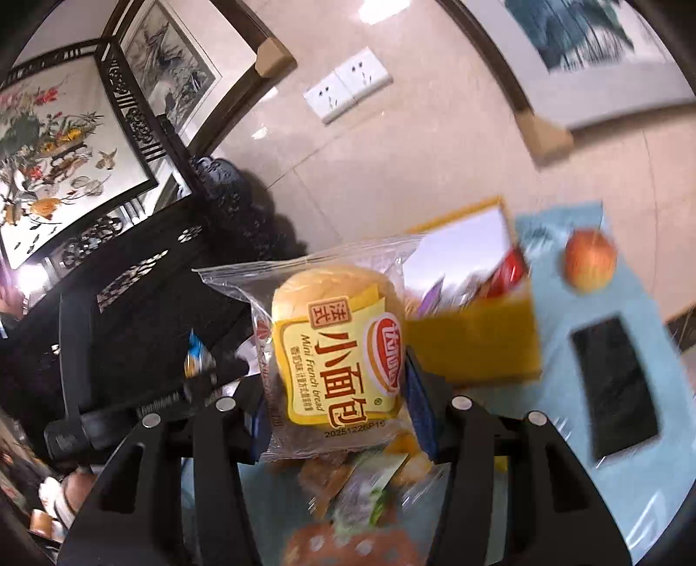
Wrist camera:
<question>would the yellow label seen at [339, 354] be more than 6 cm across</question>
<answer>Nope.</answer>
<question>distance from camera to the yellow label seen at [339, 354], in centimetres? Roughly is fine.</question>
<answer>Roughly 8 cm.</answer>
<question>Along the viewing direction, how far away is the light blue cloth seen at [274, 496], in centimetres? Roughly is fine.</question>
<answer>Roughly 26 cm.</answer>
